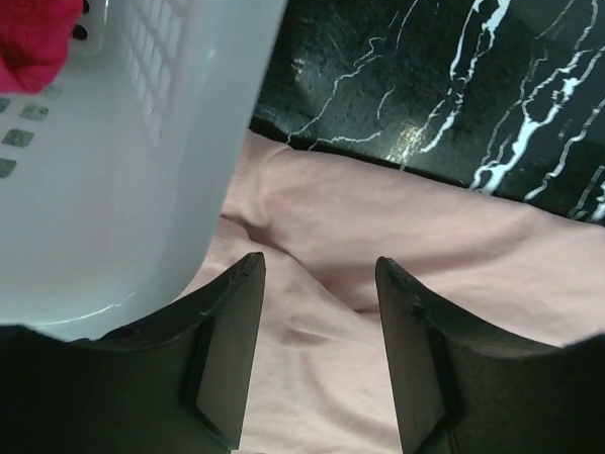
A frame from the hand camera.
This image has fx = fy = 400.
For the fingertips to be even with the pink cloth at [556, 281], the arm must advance 6.9 cm.
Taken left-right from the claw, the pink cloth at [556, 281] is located 17.3 cm to the right.
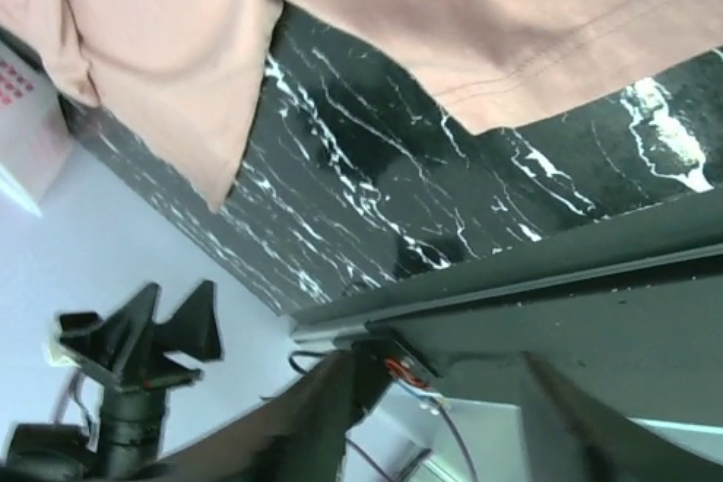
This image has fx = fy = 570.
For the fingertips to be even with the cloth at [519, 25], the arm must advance 12.1 cm.
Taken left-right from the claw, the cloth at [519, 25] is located 3.1 cm to the right.
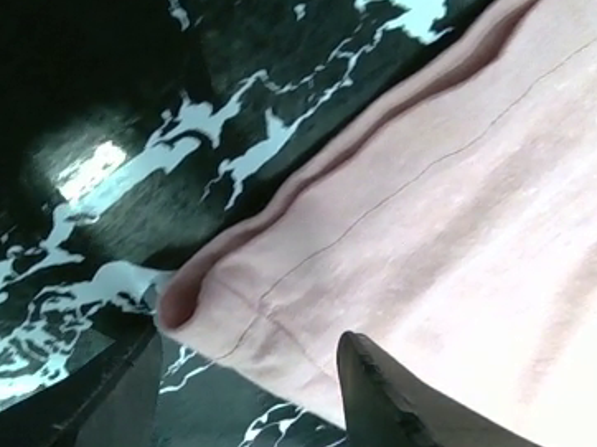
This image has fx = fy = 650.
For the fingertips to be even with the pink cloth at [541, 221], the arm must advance 4.4 cm.
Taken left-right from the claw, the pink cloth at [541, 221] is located 8.3 cm to the right.
